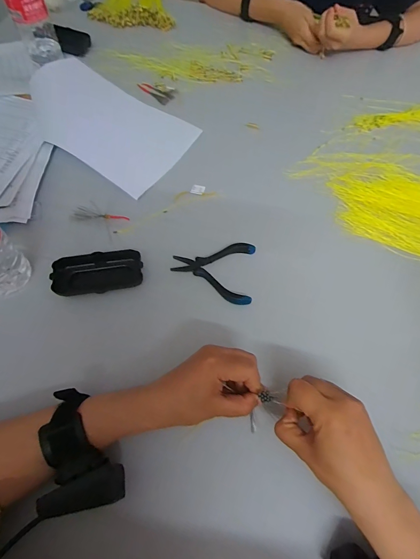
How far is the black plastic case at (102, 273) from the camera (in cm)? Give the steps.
Edge pixels: (49, 277), (142, 268)
True size across the view: about 12.2 cm
Apparent size = sqrt((142 - 49)^2 + (277 - 268)^2) = 93 px
Focal length: about 310 px
Distance = focal length * true size / apparent size = 310 * 12.2 / 93 = 40.7 cm
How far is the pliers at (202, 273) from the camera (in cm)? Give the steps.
Edge pixels: (173, 256), (251, 302)
True size across the view: about 12.6 cm
Apparent size = sqrt((251 - 173)^2 + (302 - 256)^2) = 91 px
Distance = focal length * true size / apparent size = 310 * 12.6 / 91 = 42.9 cm
